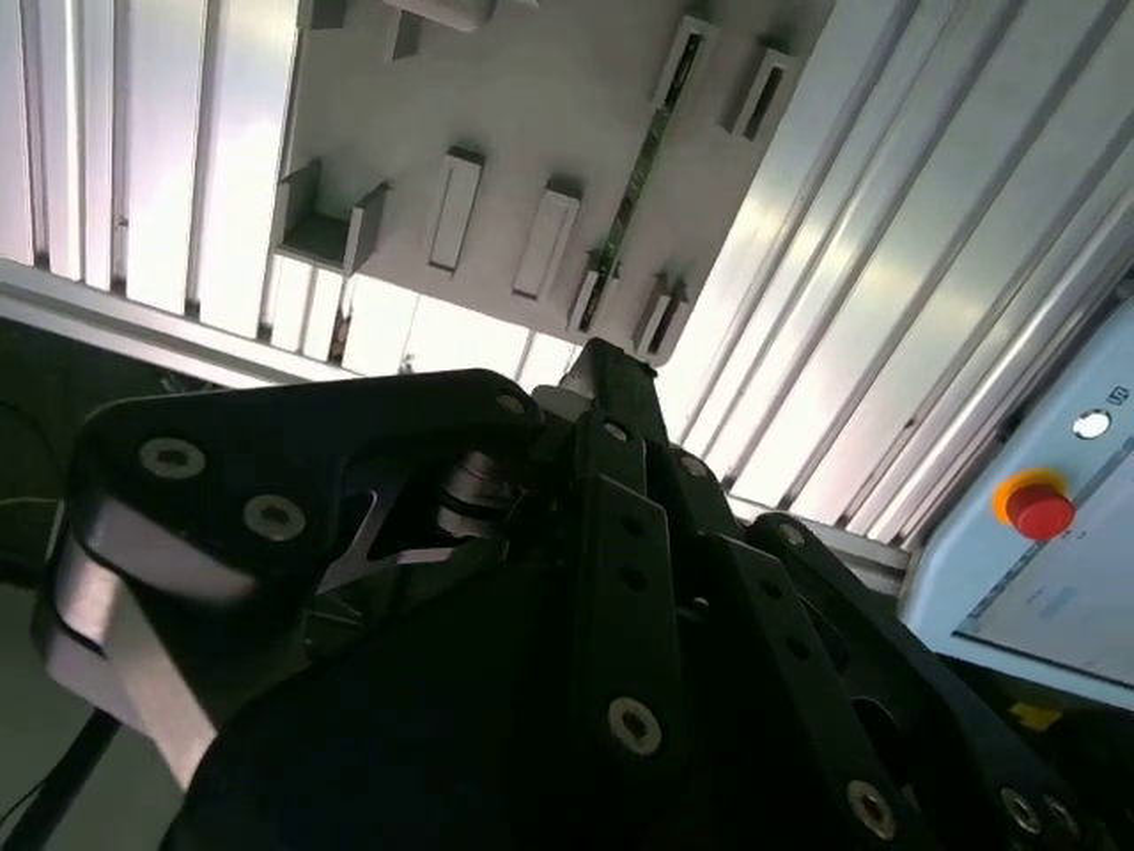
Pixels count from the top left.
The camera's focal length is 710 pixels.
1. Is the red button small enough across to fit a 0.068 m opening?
yes
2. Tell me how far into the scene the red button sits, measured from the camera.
0.356 m
